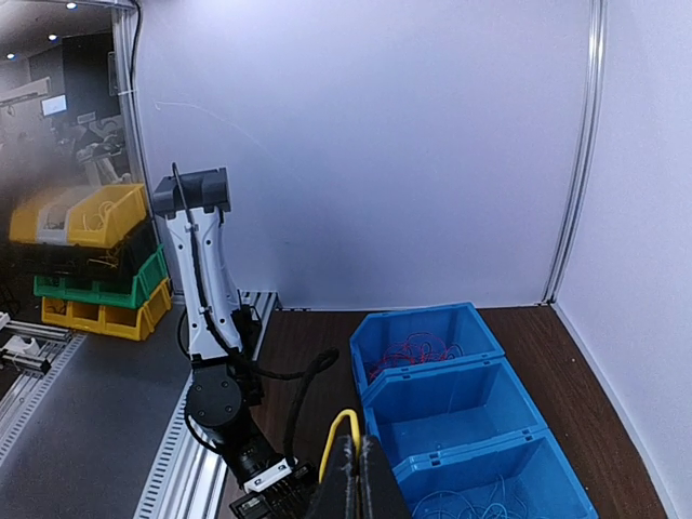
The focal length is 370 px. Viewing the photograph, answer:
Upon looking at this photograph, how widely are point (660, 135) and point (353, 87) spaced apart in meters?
0.594

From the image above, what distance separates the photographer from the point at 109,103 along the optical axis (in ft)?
2.387

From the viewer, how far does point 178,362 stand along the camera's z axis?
0.681m

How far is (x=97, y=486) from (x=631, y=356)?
98.5 cm

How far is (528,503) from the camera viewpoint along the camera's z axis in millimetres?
413

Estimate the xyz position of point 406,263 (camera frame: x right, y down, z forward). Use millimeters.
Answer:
(129, 15, 862)

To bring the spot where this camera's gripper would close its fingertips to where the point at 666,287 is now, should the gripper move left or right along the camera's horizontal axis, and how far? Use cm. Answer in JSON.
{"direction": "right", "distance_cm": 54.7}

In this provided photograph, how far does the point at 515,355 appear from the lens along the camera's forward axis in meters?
0.700

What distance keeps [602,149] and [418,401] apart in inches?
25.63

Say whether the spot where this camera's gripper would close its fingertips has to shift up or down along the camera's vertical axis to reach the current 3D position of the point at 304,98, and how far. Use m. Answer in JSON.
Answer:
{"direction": "up", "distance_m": 0.368}

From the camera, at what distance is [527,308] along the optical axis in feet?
2.740

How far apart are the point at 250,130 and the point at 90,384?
63.6 cm

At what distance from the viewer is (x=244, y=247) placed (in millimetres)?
846

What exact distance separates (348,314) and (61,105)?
33.71 inches

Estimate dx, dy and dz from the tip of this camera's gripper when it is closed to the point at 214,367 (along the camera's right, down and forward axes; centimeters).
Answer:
(-13.9, 5.6, 24.8)

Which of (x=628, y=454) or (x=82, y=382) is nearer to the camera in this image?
(x=628, y=454)

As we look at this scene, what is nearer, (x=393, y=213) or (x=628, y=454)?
(x=628, y=454)

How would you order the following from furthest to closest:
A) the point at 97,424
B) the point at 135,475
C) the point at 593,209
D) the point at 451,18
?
the point at 593,209 → the point at 451,18 → the point at 97,424 → the point at 135,475

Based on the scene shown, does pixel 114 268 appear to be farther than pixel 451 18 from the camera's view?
Yes

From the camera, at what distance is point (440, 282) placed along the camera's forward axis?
2.917ft

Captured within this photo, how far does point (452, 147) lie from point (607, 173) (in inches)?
13.88

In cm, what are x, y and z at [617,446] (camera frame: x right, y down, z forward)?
(47.3, 33.5, 47.1)

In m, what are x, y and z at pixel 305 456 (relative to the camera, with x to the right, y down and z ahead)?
(-0.072, 0.314, 0.516)

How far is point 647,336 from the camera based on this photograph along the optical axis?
516mm

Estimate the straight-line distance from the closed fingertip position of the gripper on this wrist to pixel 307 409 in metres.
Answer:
0.557

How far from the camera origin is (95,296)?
688 millimetres

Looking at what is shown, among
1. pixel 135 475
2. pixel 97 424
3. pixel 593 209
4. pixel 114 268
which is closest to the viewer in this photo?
pixel 135 475
